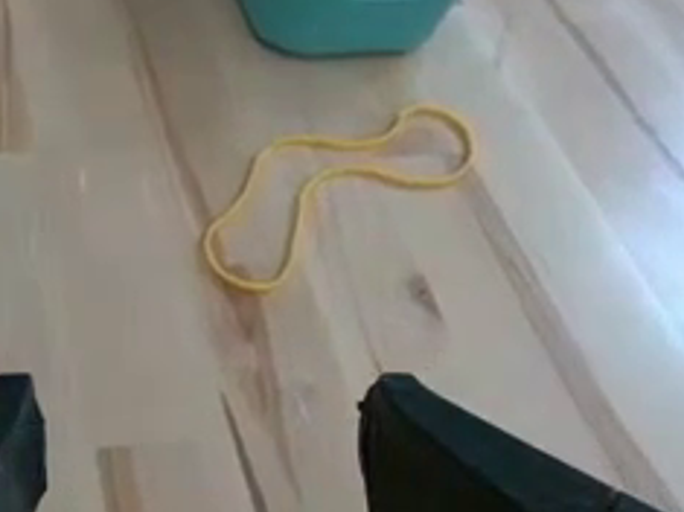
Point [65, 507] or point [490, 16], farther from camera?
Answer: It's point [490, 16].
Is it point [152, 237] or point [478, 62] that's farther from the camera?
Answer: I think point [478, 62].
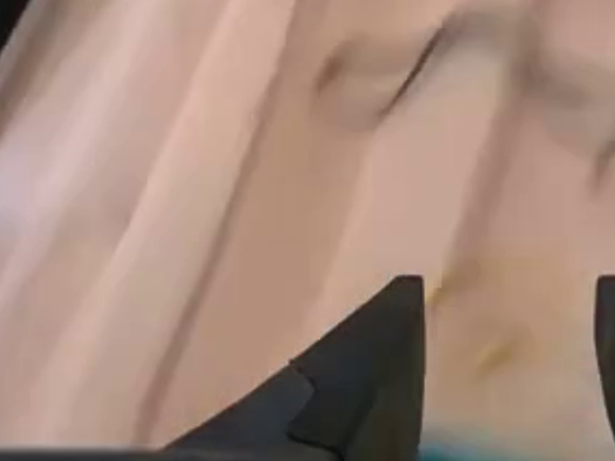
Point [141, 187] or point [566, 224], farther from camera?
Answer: It's point [141, 187].
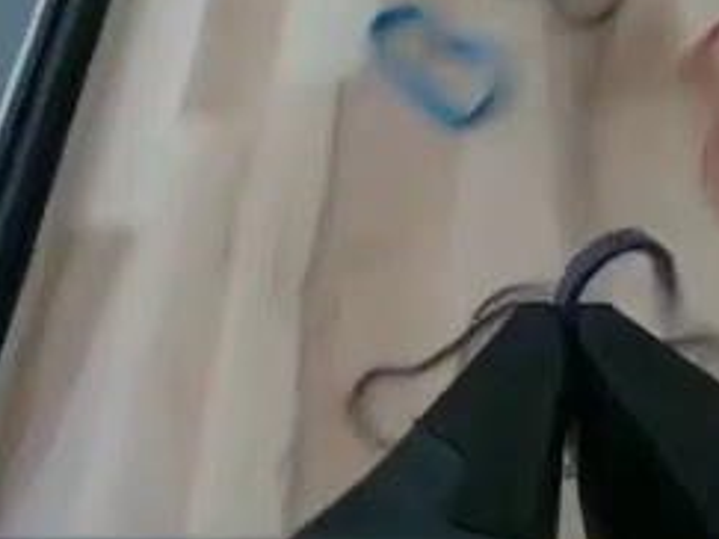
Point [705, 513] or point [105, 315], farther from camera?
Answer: It's point [105, 315].
